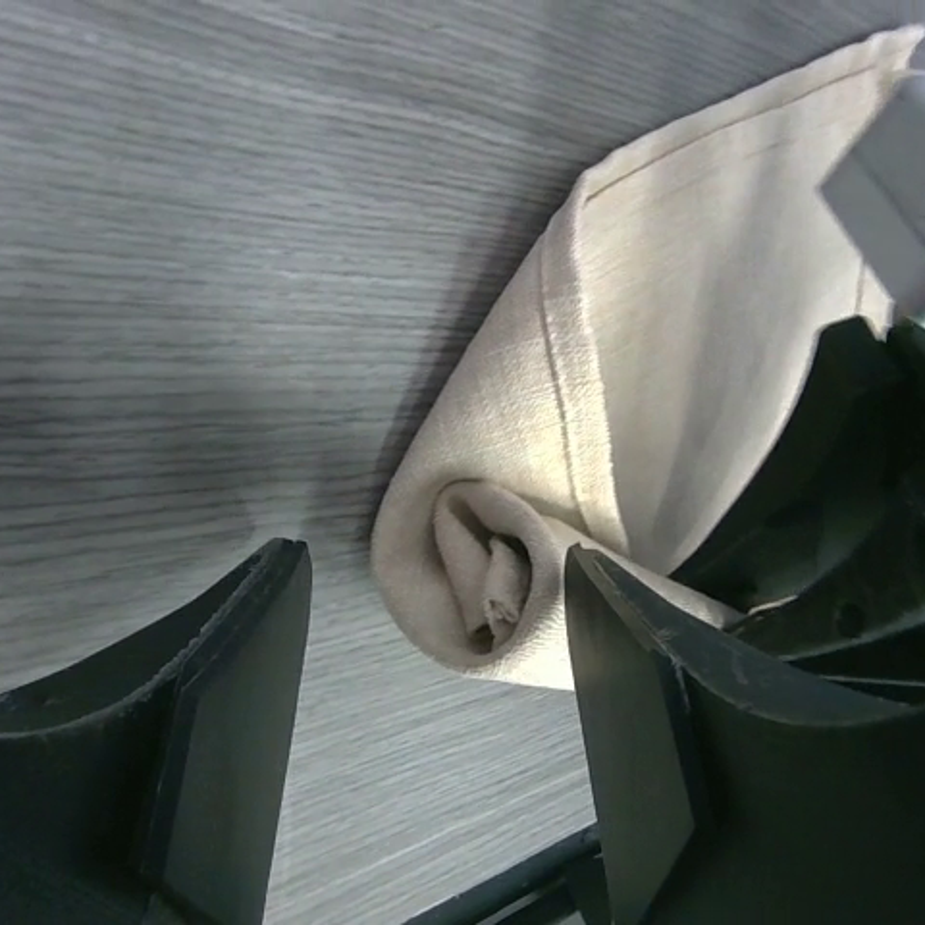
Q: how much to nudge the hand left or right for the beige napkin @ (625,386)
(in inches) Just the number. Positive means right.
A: 2.1
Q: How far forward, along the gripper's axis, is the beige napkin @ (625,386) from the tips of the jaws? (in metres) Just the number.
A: 0.075
